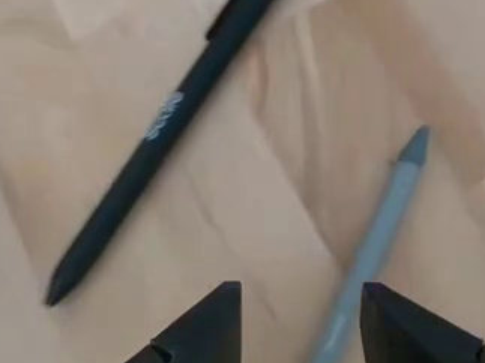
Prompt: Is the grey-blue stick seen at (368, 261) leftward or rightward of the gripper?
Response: Should be right.

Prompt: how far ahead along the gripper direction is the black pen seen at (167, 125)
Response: That'd be 65 mm.

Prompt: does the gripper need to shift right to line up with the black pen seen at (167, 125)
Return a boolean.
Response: false

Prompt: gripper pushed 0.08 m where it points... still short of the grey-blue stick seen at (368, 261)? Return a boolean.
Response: false

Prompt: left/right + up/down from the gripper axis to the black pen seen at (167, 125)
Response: Move 42 mm to the left and 28 mm up.

